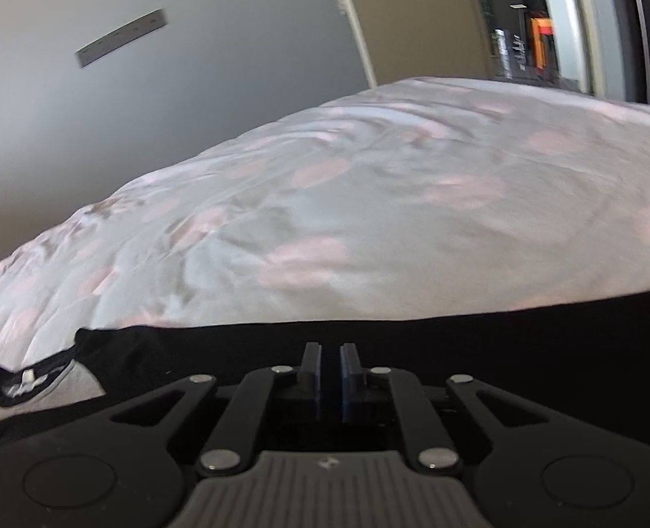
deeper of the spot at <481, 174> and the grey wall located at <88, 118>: grey wall located at <88, 118>
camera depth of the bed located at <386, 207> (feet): 1.0
